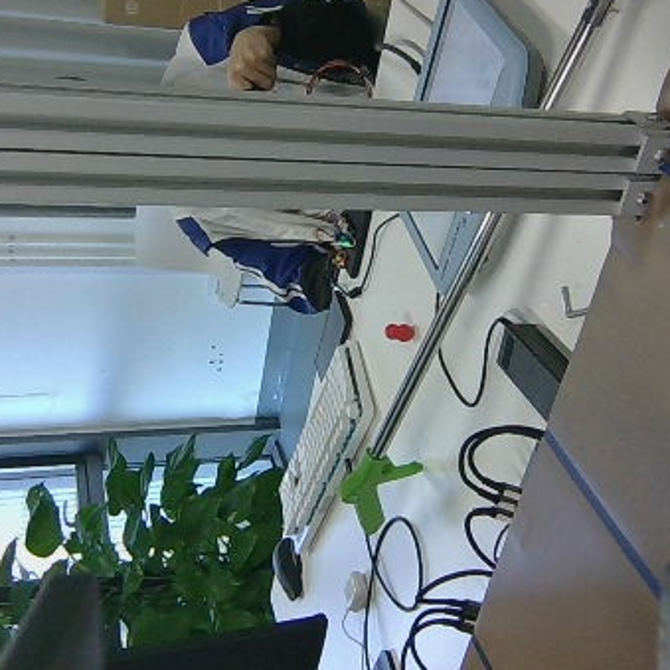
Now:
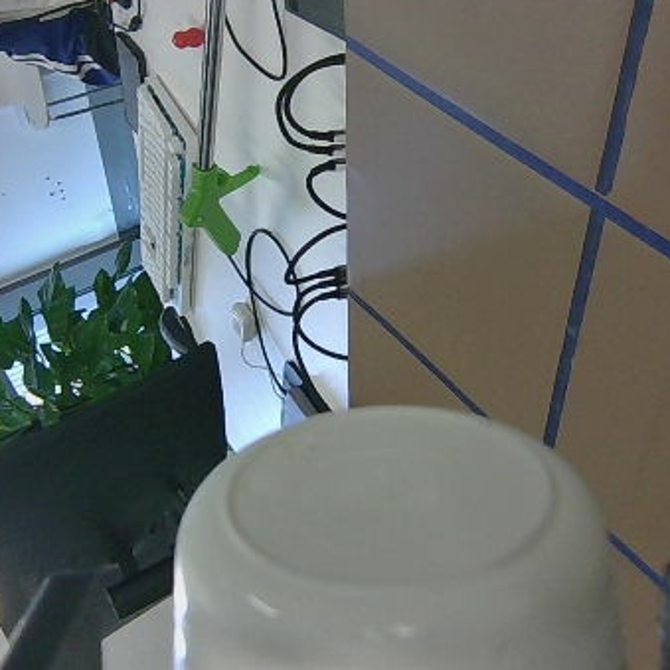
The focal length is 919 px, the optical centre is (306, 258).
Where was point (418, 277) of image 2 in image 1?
[543, 663]
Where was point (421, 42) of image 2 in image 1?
[613, 472]
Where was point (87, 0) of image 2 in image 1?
[315, 242]
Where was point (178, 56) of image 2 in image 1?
[385, 342]
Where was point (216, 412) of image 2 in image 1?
out of view
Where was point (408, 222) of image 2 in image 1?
[550, 610]
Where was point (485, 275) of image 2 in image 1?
out of view
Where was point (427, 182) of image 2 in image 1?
[581, 588]
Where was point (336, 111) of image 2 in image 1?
[516, 469]
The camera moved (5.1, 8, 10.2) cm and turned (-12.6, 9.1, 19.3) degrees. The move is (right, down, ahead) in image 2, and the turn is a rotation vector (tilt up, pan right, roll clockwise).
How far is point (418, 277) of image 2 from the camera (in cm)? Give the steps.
Match in image 1: (543, 663)
Lens distortion: small
Corrected for the turn = (543, 663) rotated by (12.6, -9.1, -19.3) degrees = (462, 367)
Shift in y = 367 - 277 = 90 px
Pixels from centre = 367 - 258 = 109 px
Depth = (focal length * move down - pixels from centre * move ahead) / shift = (919 * 8 - 109 * 10.2) / 90 = (7352 - 1111.8) / 90 = 6240.2 / 90 = 69.3 cm
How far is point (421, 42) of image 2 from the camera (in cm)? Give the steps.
Match in image 1: (613, 472)
Lens distortion: small
Corrected for the turn = (613, 472) rotated by (12.6, -9.1, -19.3) degrees = (473, 182)
Shift in y = 182 - 42 = 140 px
Pixels from centre = 182 - 258 = -76 px
Depth = (focal length * move down - pixels from centre * move ahead) / shift = (919 * 8 - (-76) * 10.2) / 140 = (7352 - (-775.2)) / 140 = 8127.2 / 140 = 58.1 cm
